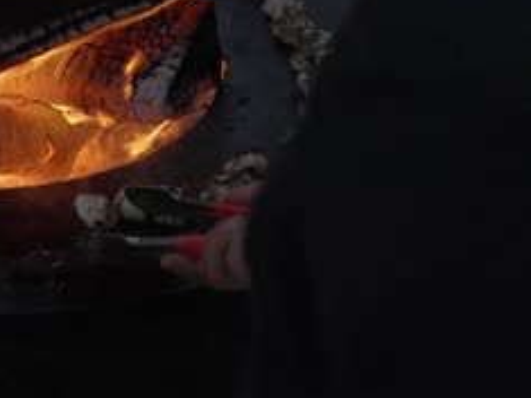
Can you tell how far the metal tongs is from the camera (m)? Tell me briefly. Close to 2.17 metres.
